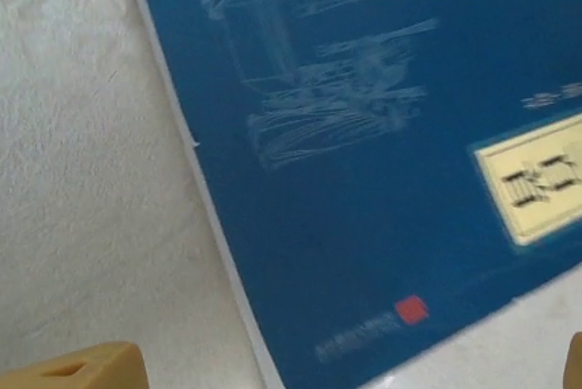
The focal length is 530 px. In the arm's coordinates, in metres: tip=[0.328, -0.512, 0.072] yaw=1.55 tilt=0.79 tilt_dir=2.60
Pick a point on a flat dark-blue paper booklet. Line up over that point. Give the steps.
Flat dark-blue paper booklet: at (420, 128)
Going straight down, the gripper lands at: (283, 339)
Error right in the picture ≈ 0.038 m
Error up in the picture ≈ 0.056 m
Picture right, in the arm's axes = (cos(yaw), sin(yaw)) = (cos(1.55), sin(1.55)) = (0.021, 1.000)
Picture up, in the arm's axes = (-sin(yaw), cos(yaw)) = (-1.000, 0.021)
Move = error right * picture right + error up * picture up = 0.038 * (0.021, 1.000) + 0.056 * (-1.000, 0.021) = (-0.055, 0.039) m
New position = tip + move = (0.328, -0.512) + (-0.055, 0.039) = (0.273, -0.473) m
Length of the move = sqrt((-0.055)^2 + 0.039^2) = 0.067 m
Lined up before the move (within 0.02 m)? 0.067 >= 0.02, so no
